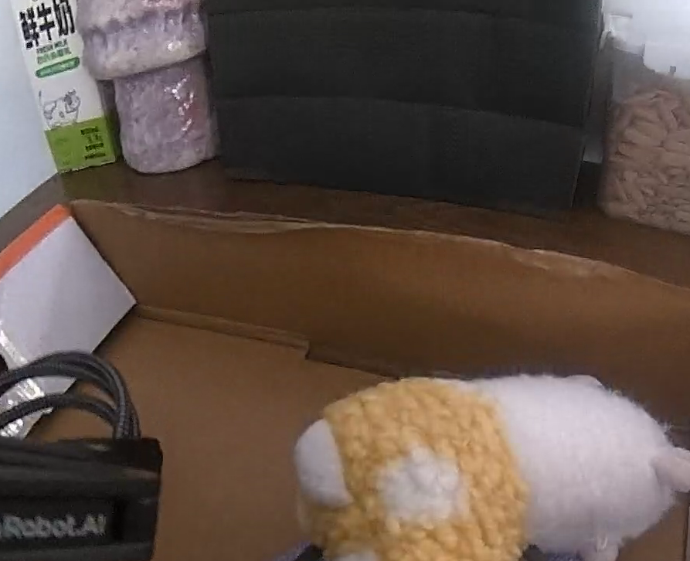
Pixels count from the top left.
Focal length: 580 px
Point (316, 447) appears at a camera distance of 0.127 m.
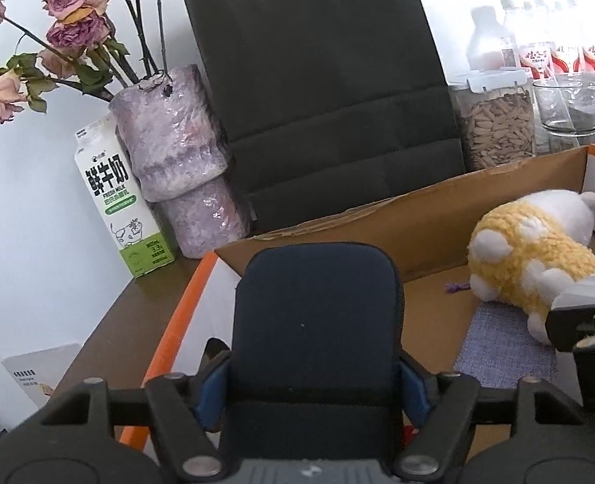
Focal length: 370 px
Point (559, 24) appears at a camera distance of 0.370 m.
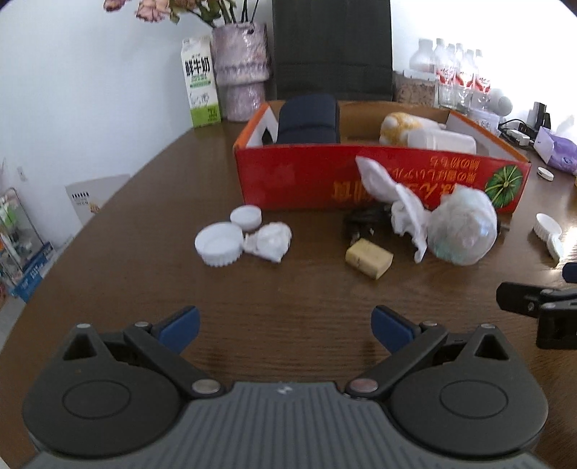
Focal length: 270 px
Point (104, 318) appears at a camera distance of 0.182 m.
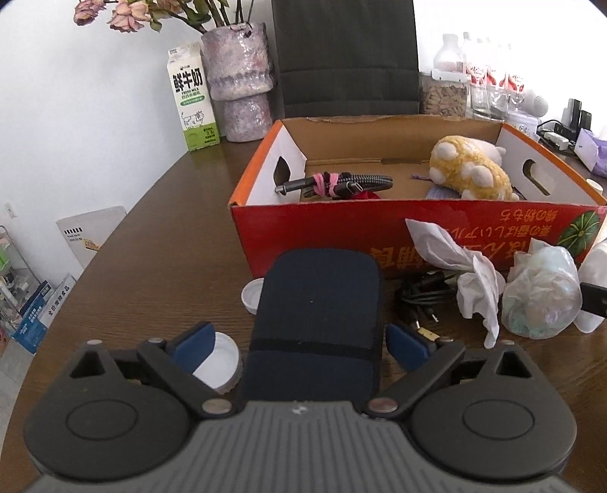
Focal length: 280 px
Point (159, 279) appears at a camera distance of 0.243 m.
